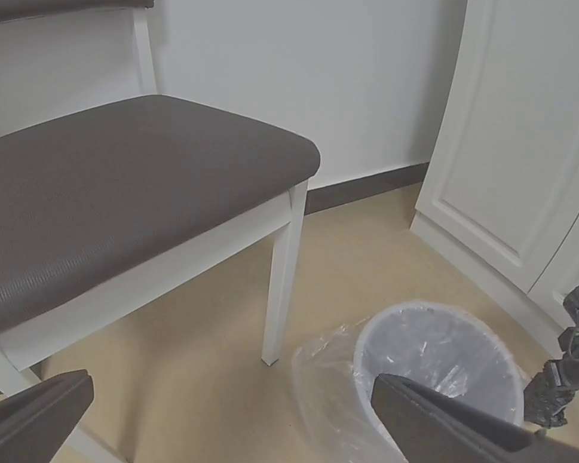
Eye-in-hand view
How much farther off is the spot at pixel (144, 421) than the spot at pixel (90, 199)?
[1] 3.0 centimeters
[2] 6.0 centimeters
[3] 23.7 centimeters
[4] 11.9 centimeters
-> [3] 23.7 centimeters
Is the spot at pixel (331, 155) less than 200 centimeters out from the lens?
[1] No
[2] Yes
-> [2] Yes
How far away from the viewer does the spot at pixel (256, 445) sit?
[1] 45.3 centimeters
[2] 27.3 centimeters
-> [1] 45.3 centimeters
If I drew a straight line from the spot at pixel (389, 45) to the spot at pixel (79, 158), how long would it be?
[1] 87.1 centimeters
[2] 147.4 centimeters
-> [1] 87.1 centimeters
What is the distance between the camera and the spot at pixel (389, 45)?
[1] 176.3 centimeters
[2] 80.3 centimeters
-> [2] 80.3 centimeters
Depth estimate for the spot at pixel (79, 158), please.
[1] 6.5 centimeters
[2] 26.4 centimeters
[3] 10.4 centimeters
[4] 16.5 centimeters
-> [2] 26.4 centimeters
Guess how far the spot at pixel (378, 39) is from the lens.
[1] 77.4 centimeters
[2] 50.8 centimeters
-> [1] 77.4 centimeters
